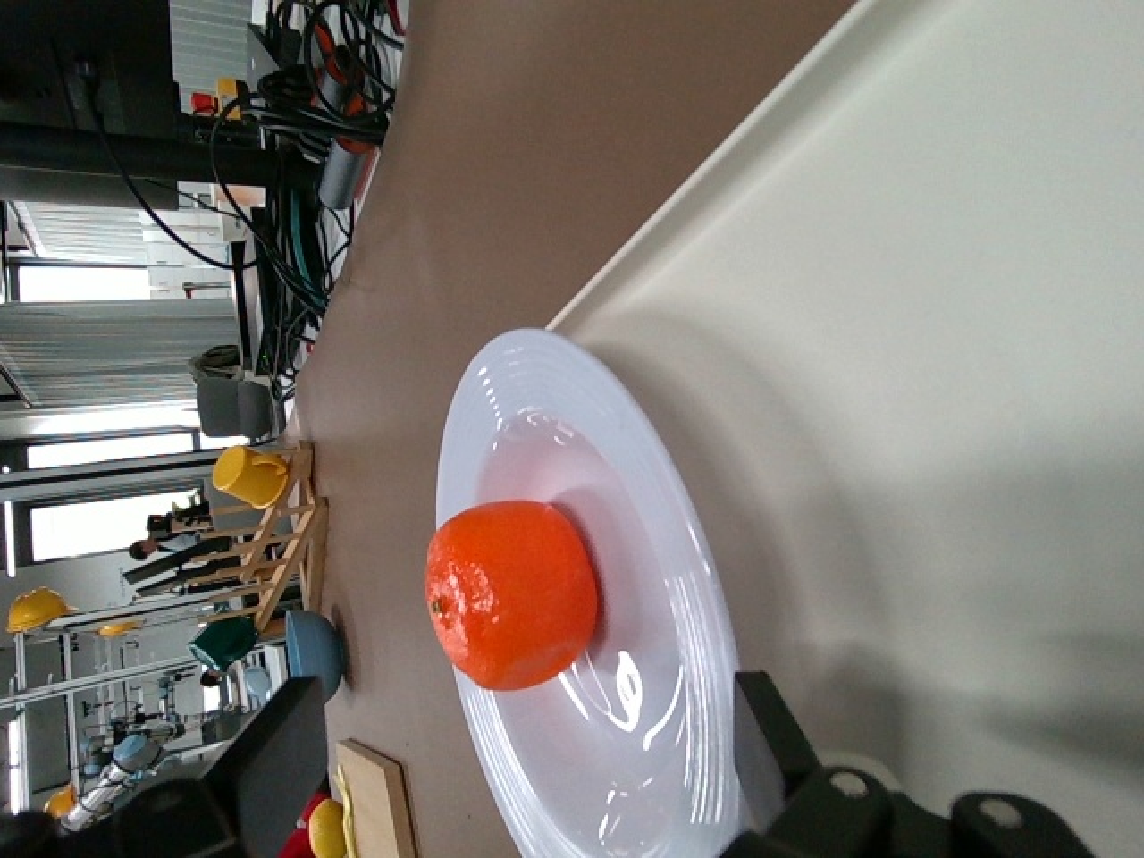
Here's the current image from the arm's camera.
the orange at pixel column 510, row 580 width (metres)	0.06
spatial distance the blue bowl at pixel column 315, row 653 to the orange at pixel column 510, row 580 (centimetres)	70
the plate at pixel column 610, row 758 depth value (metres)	0.28
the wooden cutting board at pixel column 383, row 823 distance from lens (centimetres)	68
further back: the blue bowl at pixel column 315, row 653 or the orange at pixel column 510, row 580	blue bowl
